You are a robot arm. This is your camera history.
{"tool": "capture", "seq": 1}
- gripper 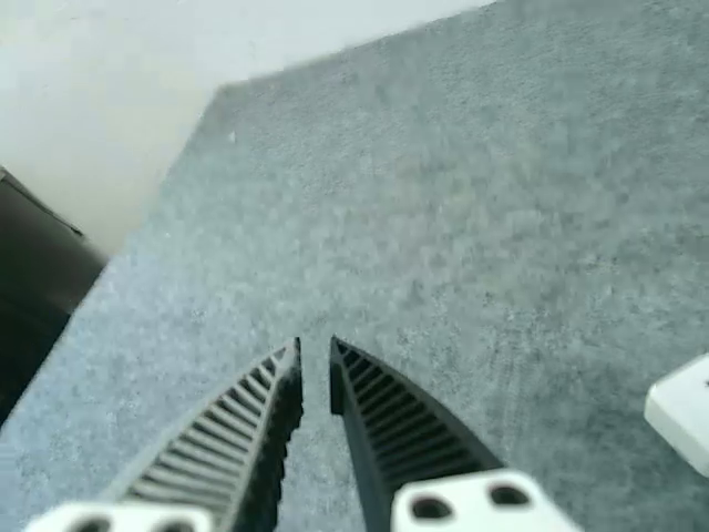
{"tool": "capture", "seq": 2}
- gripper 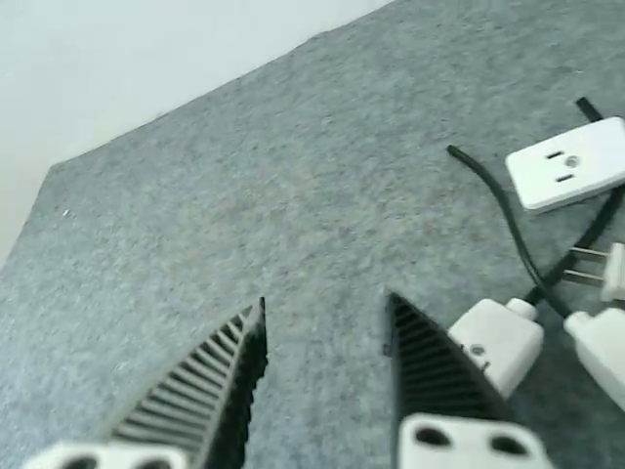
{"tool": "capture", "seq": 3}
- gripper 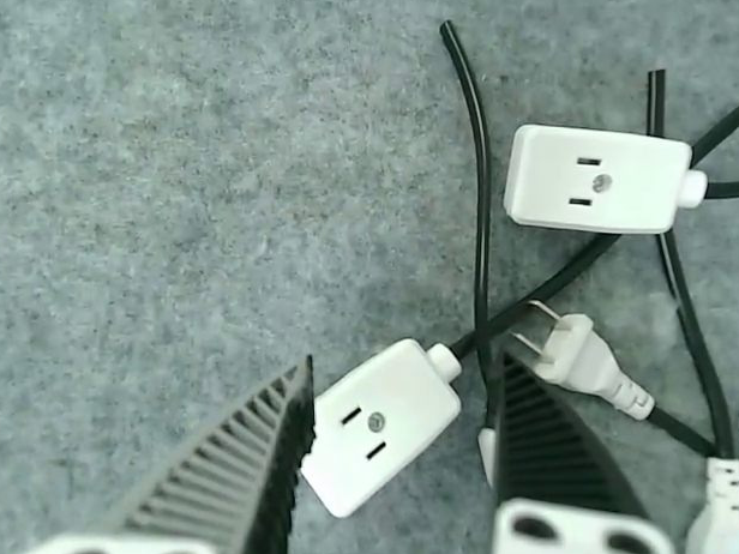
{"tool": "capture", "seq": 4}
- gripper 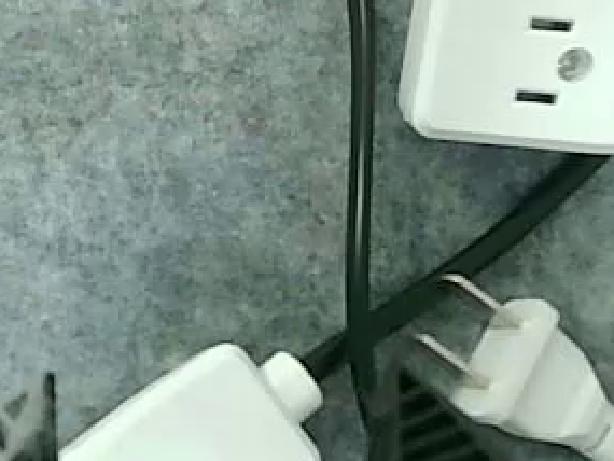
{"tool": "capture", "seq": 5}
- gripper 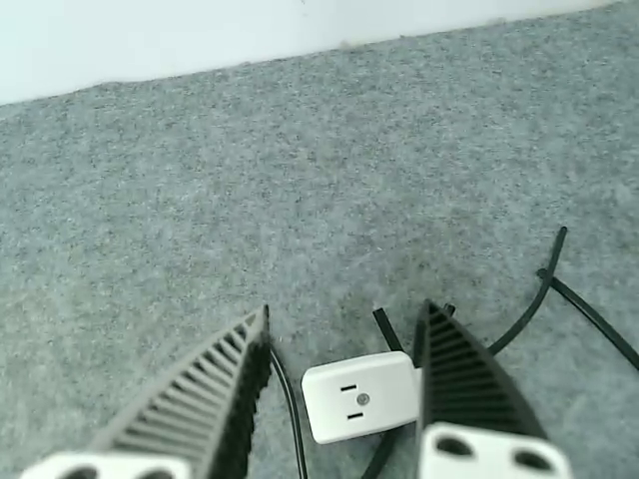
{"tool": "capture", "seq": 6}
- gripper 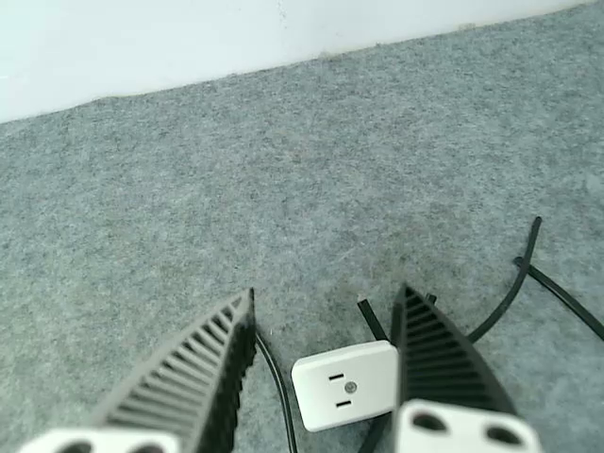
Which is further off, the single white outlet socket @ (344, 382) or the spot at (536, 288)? It would be the spot at (536, 288).
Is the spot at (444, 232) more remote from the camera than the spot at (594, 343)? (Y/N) Y.
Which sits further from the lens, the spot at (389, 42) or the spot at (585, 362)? The more distant is the spot at (389, 42).
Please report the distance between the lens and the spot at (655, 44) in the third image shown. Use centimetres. I'd say 19.2 cm.
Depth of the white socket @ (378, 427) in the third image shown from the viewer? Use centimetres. Somewhere near 15.2 cm.
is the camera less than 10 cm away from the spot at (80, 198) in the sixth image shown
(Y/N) N.
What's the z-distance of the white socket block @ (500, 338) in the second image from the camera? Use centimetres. The depth is 17.4 cm.
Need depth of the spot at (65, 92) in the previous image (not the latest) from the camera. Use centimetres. Maybe 34.2 cm.
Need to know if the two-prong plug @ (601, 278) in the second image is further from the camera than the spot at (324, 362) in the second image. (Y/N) N.
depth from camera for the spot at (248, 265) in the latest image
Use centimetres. The depth is 25.6 cm.
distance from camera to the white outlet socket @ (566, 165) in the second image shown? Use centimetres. Estimated at 19.9 cm.
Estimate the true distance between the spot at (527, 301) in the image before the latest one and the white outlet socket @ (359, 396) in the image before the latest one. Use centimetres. Somewhere around 10.7 cm.
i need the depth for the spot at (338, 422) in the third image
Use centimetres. I'd say 15.1 cm.
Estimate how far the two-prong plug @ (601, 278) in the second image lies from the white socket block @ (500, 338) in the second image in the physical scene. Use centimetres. I'd say 5.3 cm.
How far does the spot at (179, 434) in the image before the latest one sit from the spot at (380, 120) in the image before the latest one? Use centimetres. Around 26.6 cm, point to point.
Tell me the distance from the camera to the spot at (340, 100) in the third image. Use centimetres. About 18.6 cm from the camera.
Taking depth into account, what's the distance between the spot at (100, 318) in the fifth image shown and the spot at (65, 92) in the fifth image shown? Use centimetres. It comes to 19.7 cm.
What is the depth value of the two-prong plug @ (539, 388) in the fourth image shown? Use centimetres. That's 17.5 cm.
